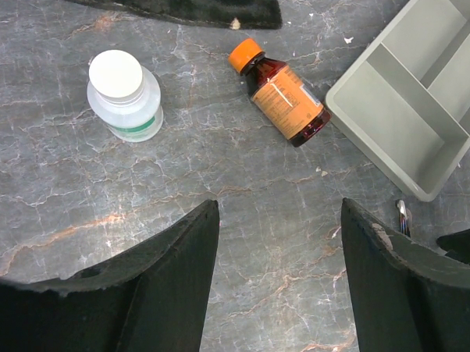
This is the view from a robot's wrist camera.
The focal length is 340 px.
Out of the orange cap and the orange-capped bottle at (x=281, y=96), the TCP is closer to the orange-capped bottle.
Along the tool axis, the white bottle at (x=122, y=87) sits beyond the tool tip by 3.1 inches.
Compared with the jaws, the white bottle at (x=122, y=87) is off to the left.
